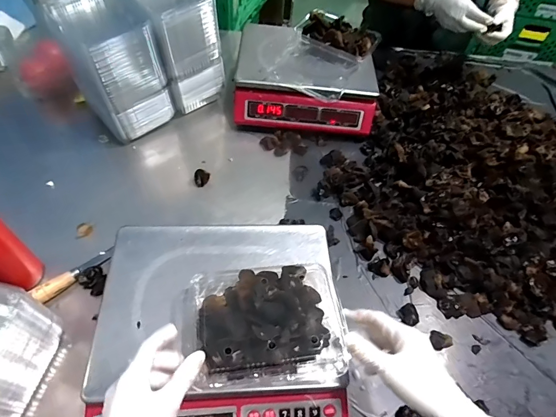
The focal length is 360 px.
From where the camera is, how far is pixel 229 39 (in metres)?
1.011

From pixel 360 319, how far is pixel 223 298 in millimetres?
161

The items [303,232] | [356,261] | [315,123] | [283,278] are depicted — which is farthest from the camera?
[315,123]

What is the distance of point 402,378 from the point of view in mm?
336

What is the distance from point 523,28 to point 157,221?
1.738 m

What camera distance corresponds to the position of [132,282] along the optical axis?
17.82 inches

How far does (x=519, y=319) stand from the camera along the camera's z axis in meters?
0.571

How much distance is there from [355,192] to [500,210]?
10.18 inches

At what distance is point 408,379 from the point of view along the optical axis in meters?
0.336

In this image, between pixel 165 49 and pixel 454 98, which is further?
pixel 454 98

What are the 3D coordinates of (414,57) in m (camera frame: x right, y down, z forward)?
(0.363, -0.403, 0.951)

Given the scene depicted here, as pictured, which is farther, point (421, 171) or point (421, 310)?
point (421, 171)

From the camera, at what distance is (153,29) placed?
0.610 meters

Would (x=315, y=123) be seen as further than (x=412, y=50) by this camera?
No

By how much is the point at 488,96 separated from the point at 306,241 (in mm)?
682

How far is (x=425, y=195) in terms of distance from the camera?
655 millimetres

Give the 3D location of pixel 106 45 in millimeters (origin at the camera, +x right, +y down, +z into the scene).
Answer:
(-279, -266, 580)

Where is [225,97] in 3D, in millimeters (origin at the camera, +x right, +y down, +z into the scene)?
(-125, -265, 850)

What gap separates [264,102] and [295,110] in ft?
0.220

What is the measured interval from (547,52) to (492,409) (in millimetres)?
1676

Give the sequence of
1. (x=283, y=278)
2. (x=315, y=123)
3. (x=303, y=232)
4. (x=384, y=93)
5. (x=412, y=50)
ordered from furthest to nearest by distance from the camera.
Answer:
(x=412, y=50) → (x=384, y=93) → (x=315, y=123) → (x=303, y=232) → (x=283, y=278)

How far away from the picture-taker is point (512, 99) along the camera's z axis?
34.79 inches

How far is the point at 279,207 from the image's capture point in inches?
26.52
